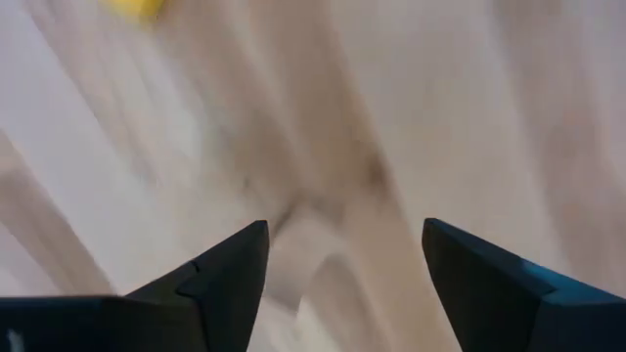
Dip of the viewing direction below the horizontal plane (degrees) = 77°
